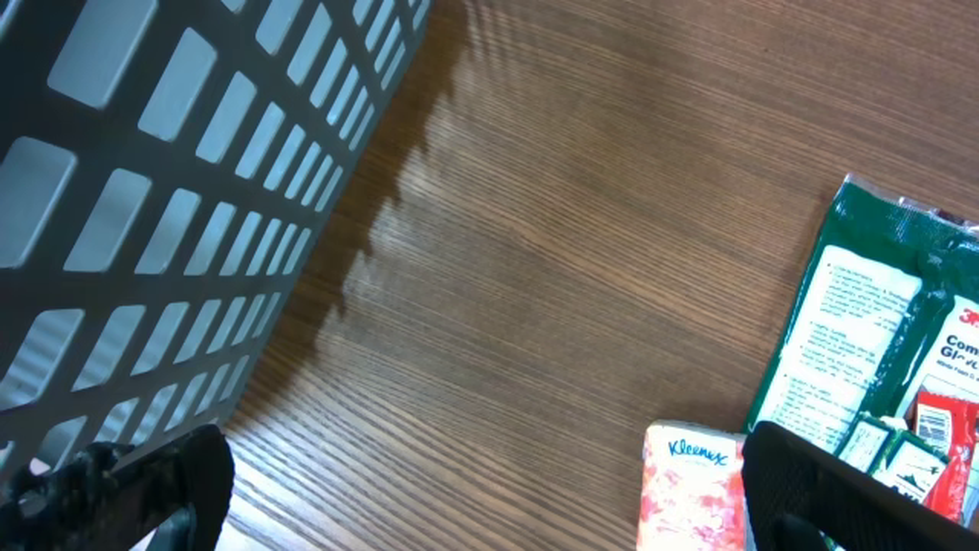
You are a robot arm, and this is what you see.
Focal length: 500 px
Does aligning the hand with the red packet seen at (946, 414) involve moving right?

yep

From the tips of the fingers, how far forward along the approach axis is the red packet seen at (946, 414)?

13.7 centimeters

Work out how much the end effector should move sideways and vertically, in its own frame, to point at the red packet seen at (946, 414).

right 24.8 centimeters, down 11.2 centimeters

